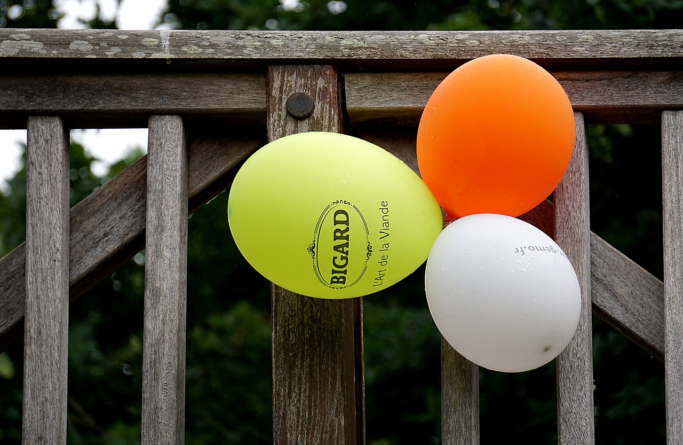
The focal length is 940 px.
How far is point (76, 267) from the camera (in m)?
1.322
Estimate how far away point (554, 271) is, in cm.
111.6
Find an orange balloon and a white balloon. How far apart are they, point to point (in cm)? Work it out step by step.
Orange balloon: at (495, 137), depth ~ 114.2 cm
White balloon: at (501, 292), depth ~ 109.7 cm
Difference across the image ~ 18.4 cm
Depth difference = 114.2 - 109.7 = 4.5 cm
Total distance = sqrt(difference across the image**2 + depth difference**2) = sqrt(18.4**2 + 4.5**2) = 18.9 cm
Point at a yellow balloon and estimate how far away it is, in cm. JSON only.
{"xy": [332, 216], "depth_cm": 111.4}
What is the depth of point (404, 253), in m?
1.155
